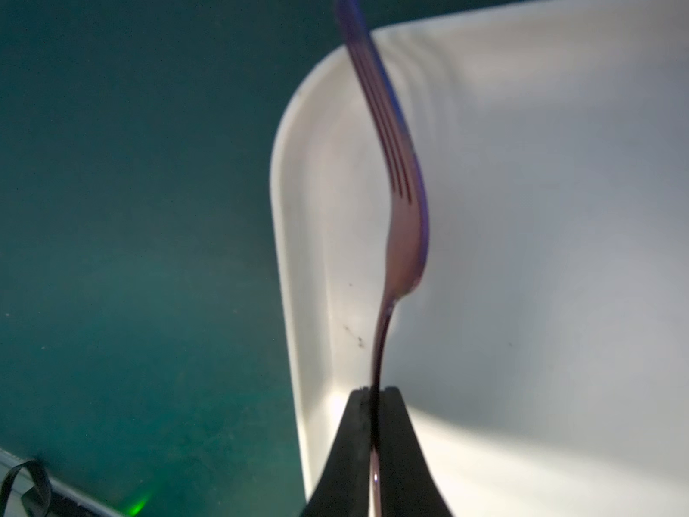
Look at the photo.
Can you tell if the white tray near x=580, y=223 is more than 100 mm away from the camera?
no
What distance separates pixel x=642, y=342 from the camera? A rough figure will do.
7 cm
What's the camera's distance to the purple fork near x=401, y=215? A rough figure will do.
8 cm
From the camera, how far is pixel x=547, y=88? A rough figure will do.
6 cm
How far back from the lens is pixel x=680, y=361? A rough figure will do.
7 cm
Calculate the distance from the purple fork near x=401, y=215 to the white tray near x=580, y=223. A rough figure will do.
4 cm
